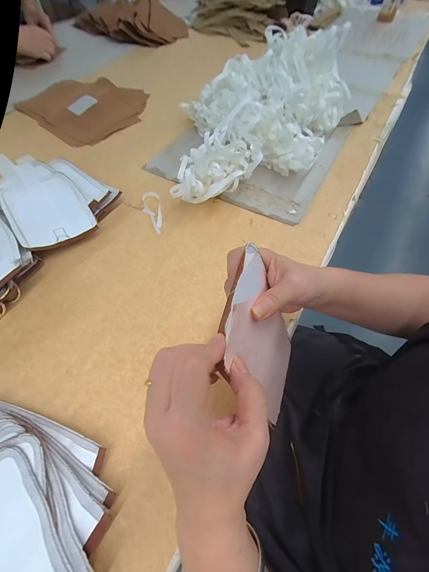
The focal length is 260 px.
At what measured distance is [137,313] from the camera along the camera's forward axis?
1.305ft

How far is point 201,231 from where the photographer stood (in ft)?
1.577

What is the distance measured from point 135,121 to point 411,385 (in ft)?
2.507

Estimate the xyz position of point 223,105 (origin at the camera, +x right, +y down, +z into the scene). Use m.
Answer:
(0.019, -0.360, 0.524)

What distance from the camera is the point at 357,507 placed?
225 mm

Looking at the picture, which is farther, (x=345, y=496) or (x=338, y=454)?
(x=338, y=454)

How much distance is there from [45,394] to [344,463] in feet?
1.187

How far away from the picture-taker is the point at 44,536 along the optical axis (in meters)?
0.240

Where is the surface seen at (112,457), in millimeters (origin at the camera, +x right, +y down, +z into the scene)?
(-117, 196, 300)

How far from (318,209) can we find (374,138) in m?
0.300

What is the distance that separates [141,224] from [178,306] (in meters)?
0.184

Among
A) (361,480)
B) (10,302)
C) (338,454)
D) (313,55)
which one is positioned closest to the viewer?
(361,480)

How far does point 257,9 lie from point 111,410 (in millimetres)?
1242

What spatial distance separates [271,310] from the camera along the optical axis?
241 mm

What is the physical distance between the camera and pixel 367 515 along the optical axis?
21.0 cm

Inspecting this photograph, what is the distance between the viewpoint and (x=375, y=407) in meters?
0.271

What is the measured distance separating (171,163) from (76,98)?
354mm

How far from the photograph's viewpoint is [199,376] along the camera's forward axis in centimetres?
15.1

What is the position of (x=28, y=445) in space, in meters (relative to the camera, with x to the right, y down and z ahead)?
(-0.202, 0.174, 0.286)

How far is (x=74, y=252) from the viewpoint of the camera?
456mm

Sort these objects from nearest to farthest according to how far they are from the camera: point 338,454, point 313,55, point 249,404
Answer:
point 249,404
point 338,454
point 313,55

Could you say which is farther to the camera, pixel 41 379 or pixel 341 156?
pixel 341 156

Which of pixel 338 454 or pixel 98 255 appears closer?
pixel 338 454
